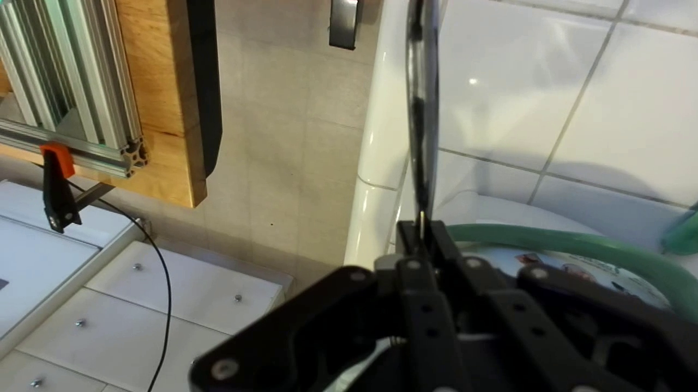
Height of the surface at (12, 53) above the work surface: 0 cm
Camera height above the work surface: 30 cm
